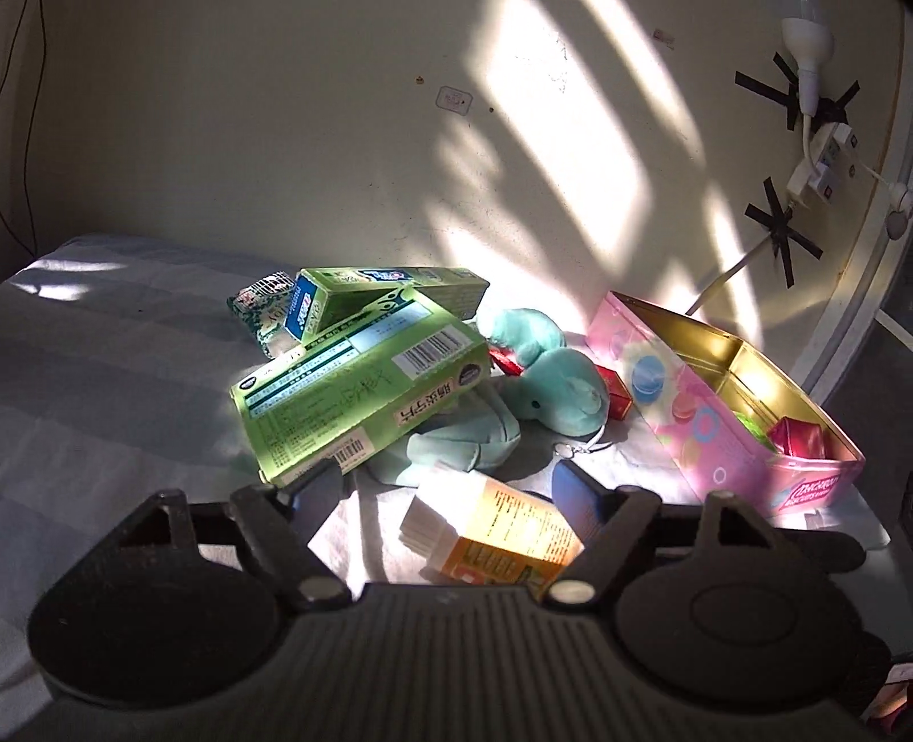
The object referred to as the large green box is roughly 12.6 cm long.
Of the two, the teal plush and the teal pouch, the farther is the teal plush.
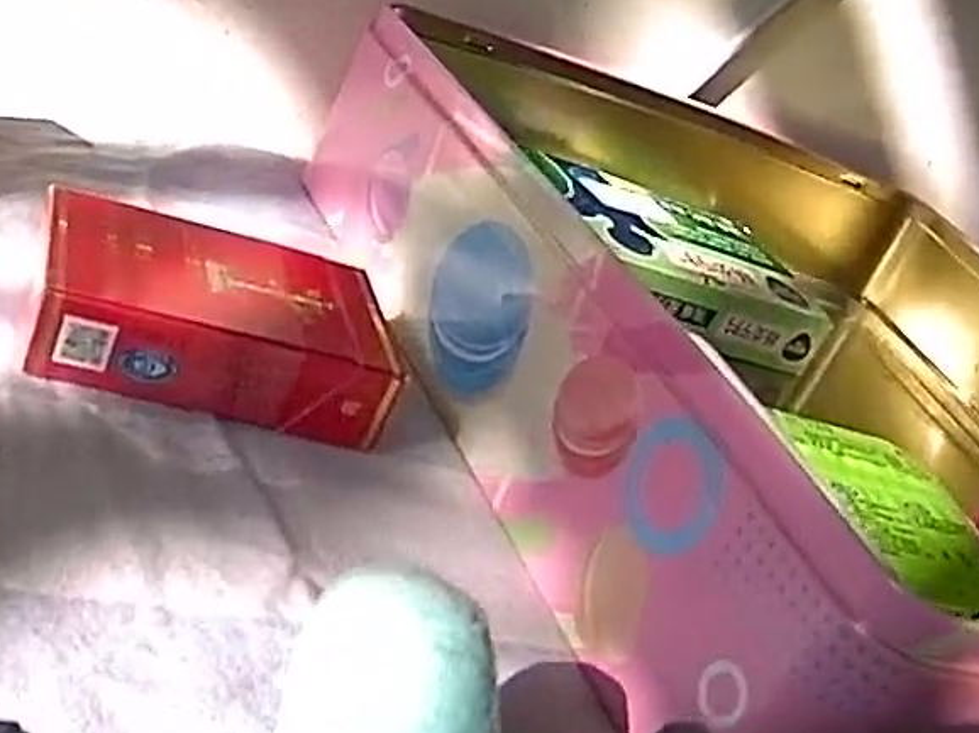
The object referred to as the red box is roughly 8.8 cm long.
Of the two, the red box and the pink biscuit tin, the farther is the red box.
